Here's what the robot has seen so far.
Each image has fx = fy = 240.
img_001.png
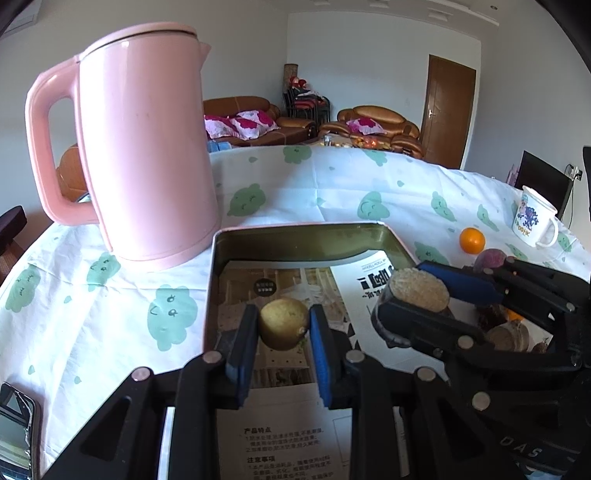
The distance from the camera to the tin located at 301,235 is 7.9 inches.
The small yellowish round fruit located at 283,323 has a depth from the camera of 4.0 inches.
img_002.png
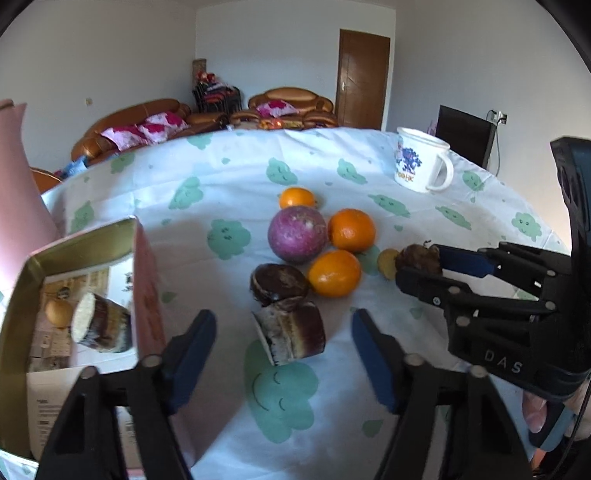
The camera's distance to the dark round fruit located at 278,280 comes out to 6.2 inches.
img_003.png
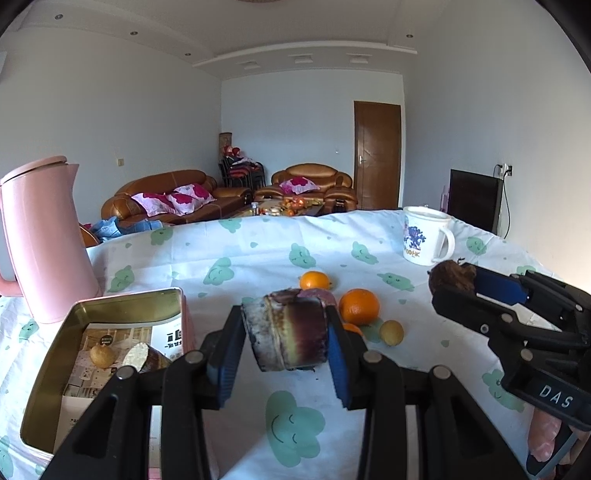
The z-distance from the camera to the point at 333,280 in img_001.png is 8.0 inches.
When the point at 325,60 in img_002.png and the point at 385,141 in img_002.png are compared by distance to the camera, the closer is the point at 385,141 in img_002.png.
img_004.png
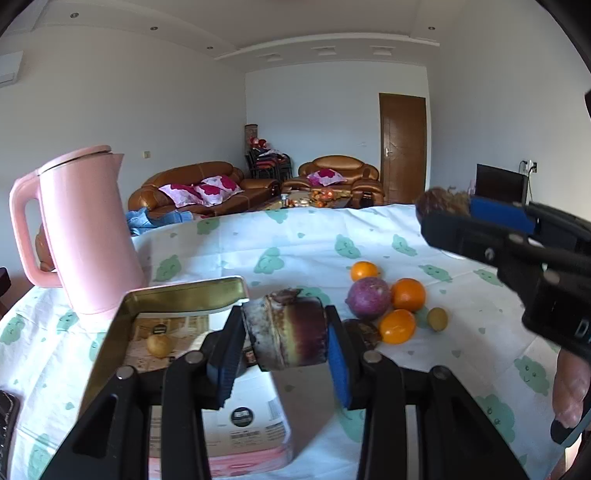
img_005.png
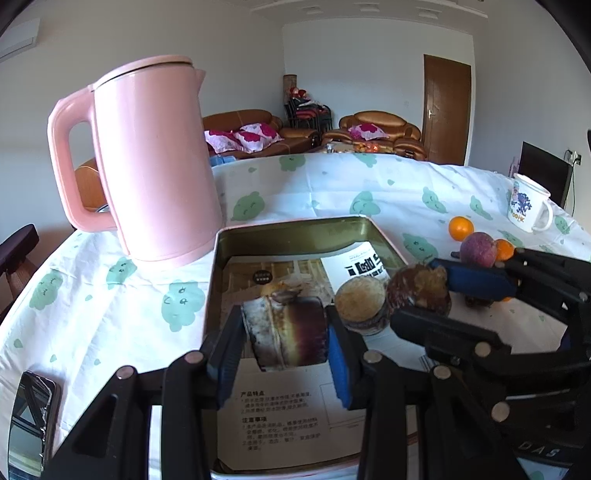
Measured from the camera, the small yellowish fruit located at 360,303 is 5.8 inches away.
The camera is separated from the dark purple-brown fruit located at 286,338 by 3.7 inches.
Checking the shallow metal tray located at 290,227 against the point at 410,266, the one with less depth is the point at 410,266.
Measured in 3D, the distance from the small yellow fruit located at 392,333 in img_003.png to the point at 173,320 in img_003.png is 9.6 inches.
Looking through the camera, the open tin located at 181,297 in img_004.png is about 9.9 inches away.
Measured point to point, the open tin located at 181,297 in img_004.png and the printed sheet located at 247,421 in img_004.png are 6.5 inches apart.
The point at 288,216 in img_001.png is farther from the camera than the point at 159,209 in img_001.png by 4.3 inches.
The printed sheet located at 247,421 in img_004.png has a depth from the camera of 5.5 inches.
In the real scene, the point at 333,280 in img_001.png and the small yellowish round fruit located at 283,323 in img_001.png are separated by 4.3 inches, point to point.
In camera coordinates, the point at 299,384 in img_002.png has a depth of 4.9 inches.
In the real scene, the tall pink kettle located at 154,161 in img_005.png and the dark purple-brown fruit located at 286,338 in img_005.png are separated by 8.0 inches, point to point.
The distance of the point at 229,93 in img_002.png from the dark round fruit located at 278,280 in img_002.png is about 162.9 inches.
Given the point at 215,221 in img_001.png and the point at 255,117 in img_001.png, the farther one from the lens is the point at 255,117 in img_001.png.
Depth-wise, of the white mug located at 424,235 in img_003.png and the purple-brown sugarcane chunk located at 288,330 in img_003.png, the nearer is the purple-brown sugarcane chunk.
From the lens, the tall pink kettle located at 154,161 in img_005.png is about 7.6 inches away.
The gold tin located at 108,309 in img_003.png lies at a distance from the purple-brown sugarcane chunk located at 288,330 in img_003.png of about 9.8 inches.
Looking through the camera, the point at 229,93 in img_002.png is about 129.9 inches away.
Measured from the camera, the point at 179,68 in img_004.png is 96.5 inches away.
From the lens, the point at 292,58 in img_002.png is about 125.4 inches away.
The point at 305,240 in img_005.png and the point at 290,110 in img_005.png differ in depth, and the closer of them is the point at 305,240 in img_005.png.
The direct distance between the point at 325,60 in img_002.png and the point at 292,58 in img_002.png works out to 22.2 inches.
